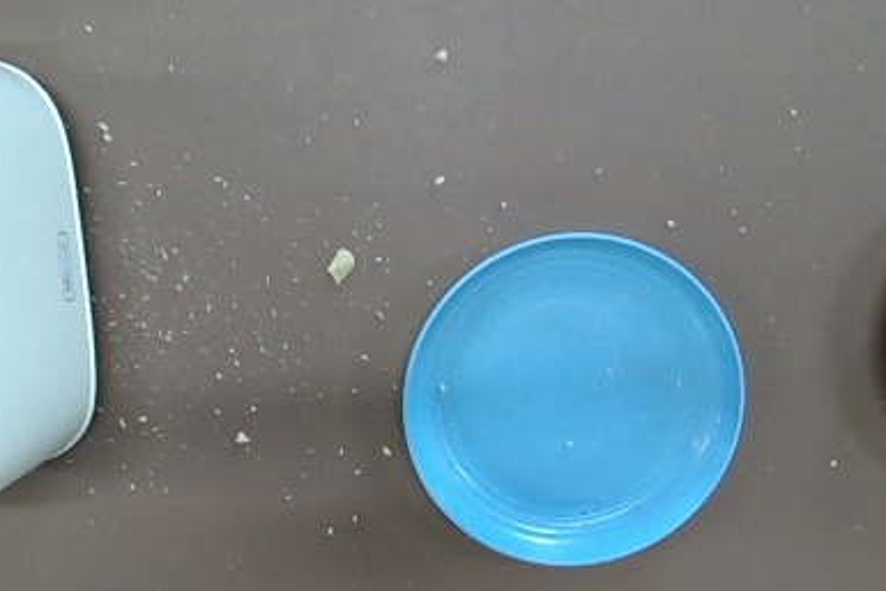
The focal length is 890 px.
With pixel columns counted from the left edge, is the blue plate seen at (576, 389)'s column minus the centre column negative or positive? Positive.
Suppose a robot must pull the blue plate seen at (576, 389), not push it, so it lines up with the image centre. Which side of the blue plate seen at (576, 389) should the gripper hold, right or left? Left.
